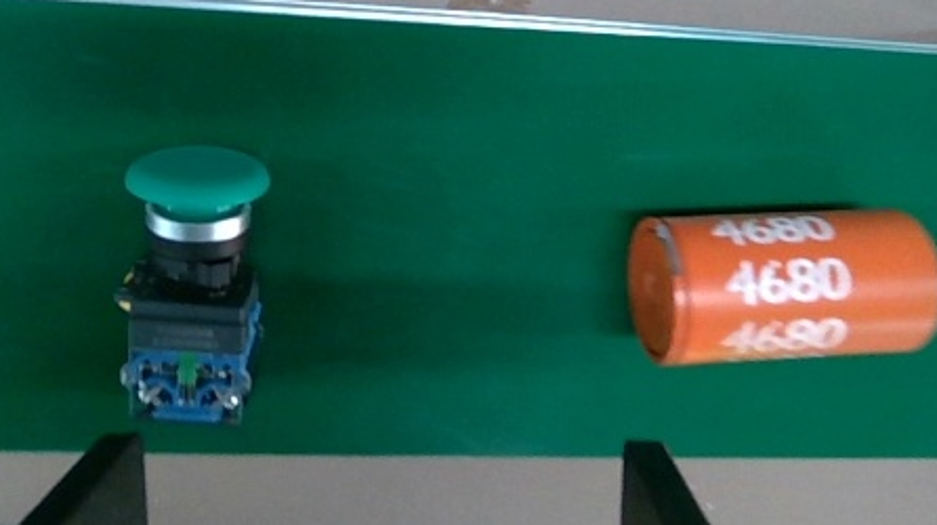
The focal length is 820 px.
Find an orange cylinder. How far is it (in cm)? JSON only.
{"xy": [786, 288], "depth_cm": 23.5}
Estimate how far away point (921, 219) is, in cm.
26.8
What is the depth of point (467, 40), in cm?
23.7
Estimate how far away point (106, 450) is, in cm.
14.0
